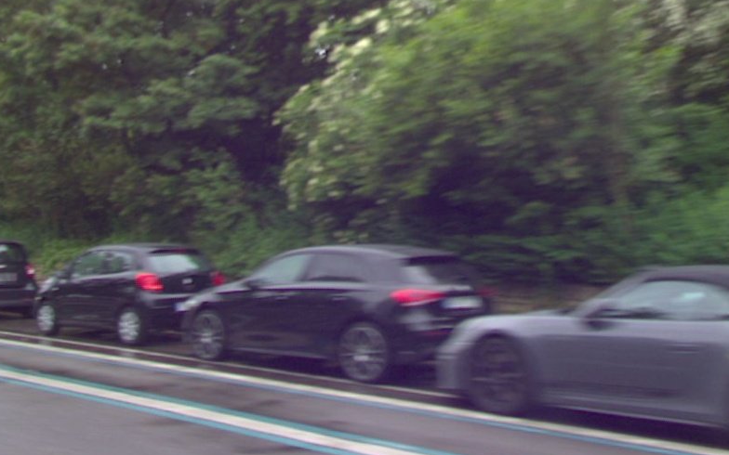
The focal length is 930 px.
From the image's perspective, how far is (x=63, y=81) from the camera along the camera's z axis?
66.4 feet

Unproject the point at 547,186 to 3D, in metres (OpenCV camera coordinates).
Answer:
(2.73, -0.61, 13.74)

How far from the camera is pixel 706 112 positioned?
1420 cm

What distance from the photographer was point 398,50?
13.6 meters

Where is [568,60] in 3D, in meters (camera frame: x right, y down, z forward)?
(2.61, -2.07, 11.78)

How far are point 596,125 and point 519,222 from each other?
94.1 inches

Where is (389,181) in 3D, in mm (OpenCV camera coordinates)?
(382, -671, 13751)

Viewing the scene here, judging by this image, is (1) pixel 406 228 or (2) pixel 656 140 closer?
(2) pixel 656 140

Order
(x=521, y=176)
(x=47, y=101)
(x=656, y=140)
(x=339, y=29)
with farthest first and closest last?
1. (x=47, y=101)
2. (x=339, y=29)
3. (x=521, y=176)
4. (x=656, y=140)

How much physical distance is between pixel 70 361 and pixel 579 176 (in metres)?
7.40

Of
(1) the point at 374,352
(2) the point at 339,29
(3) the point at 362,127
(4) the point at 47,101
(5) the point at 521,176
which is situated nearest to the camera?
(1) the point at 374,352

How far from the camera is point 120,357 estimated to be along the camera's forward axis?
11474 mm

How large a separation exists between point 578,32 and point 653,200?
2380 mm

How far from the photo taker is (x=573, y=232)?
503 inches

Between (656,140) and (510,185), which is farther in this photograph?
(510,185)

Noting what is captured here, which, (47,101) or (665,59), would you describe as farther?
(47,101)

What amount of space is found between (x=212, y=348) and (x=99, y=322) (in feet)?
10.2

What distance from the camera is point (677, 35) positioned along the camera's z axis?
15.9 metres

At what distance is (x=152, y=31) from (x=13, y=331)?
8.23 m

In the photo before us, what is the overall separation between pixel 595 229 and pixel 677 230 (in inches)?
43.7

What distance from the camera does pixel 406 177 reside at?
13.3m

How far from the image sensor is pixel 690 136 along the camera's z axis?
1389cm

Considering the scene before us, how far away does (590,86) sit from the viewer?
12752 millimetres
